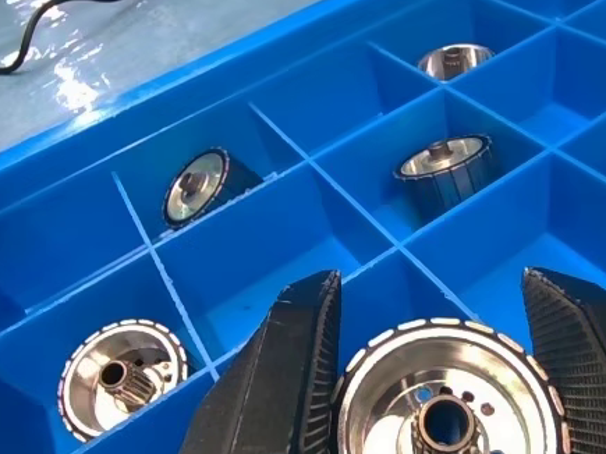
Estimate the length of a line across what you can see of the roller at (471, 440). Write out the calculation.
True size: about 3.4 cm
Endpoints: (337, 436), (569, 444)
Size in the image = sqrt((569 - 337)^2 + (444 - 436)^2) = 232 px
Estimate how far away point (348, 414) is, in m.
0.086
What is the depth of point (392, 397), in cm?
9.0
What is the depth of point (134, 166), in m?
0.189
